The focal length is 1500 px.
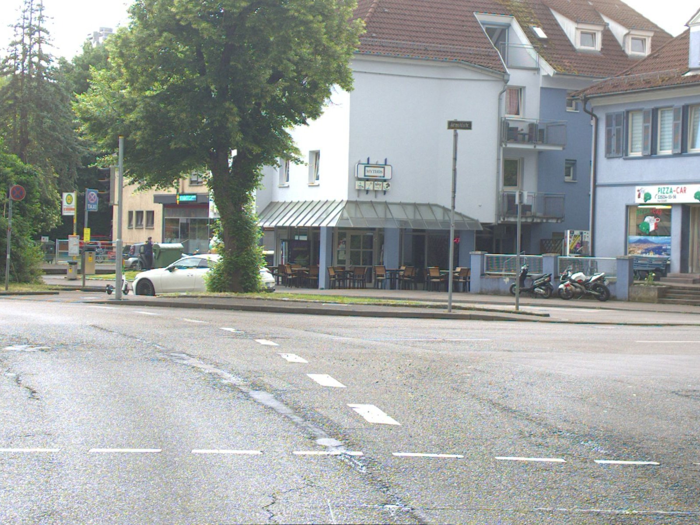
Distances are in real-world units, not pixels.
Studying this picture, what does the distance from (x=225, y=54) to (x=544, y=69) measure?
2538cm

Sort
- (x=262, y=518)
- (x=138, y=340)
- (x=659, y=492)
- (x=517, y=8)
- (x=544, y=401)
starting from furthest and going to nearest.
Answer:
(x=517, y=8) > (x=138, y=340) > (x=544, y=401) > (x=659, y=492) > (x=262, y=518)

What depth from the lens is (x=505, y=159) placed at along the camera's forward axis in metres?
58.4

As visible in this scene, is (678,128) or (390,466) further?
(678,128)

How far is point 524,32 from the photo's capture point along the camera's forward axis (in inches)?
2462

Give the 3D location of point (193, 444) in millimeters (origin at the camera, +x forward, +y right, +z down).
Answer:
(10950, -1142, 1321)

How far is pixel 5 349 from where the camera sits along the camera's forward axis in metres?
20.0

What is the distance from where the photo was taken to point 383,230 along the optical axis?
61.1 meters

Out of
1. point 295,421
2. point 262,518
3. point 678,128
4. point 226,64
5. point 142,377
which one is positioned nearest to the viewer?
point 262,518

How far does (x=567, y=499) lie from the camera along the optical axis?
9.00m

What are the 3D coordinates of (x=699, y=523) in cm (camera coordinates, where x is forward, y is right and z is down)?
(835, 194, 144)

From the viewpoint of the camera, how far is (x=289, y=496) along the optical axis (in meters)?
8.92

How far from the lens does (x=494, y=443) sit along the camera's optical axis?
11451 mm

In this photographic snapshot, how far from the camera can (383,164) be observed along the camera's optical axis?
56.6m

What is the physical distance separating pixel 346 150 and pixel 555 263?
428 inches

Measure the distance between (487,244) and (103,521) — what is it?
51.6 m

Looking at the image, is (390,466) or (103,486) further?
(390,466)

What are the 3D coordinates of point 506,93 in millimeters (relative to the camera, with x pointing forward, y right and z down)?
(58317, 6080, -6515)

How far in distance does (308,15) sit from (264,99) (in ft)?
14.8

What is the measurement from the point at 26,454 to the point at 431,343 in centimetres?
1399

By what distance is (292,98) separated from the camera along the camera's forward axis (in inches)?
1558

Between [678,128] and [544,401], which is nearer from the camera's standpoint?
[544,401]

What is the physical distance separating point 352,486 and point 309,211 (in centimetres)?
5021
